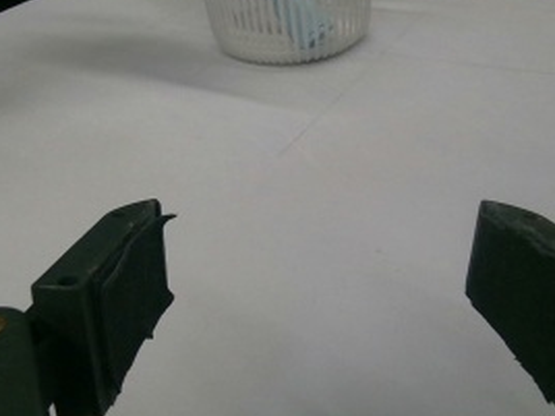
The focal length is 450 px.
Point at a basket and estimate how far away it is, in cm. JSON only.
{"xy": [286, 17], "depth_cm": 29.7}
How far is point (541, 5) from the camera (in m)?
0.344
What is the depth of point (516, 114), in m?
0.239
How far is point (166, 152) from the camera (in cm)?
26.3
